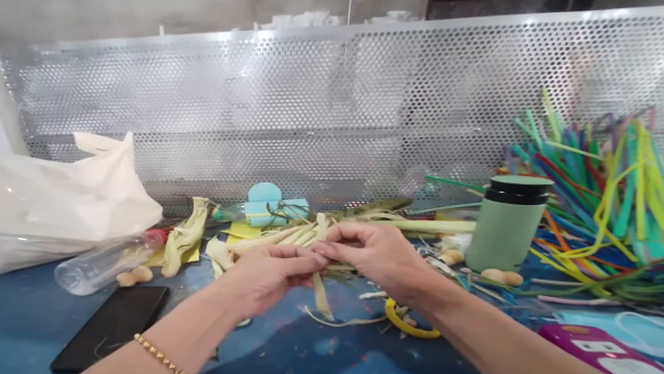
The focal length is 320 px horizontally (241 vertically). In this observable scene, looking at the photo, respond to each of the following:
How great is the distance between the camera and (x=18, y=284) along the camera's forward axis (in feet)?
1.176

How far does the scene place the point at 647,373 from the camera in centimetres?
30.9

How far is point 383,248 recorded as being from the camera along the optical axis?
307mm

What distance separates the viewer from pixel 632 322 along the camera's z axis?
0.413 meters

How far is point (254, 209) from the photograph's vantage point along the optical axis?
667 millimetres

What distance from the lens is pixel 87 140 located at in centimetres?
34.4

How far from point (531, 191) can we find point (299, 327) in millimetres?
384

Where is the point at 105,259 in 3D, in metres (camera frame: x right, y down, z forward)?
(-0.353, 0.148, 0.417)

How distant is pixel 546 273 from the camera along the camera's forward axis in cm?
57.2

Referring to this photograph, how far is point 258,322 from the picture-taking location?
1.119 feet

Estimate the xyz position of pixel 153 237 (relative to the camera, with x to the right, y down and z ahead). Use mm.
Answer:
(-317, 117, 505)

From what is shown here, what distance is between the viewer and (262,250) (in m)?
0.317

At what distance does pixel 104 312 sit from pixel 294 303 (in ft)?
0.817

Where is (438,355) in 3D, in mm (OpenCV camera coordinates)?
(102, 221, 330)

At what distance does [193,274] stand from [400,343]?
305 millimetres
